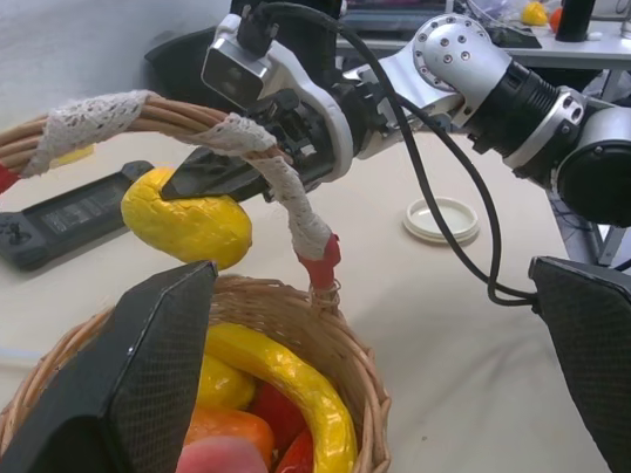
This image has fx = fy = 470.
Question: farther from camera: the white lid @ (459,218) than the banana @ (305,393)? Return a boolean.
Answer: true

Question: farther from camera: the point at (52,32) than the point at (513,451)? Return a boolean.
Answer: true

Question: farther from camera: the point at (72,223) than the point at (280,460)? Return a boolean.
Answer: true

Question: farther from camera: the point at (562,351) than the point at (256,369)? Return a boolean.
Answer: false

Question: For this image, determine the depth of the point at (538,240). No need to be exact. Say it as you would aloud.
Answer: four hundred eighty-seven millimetres

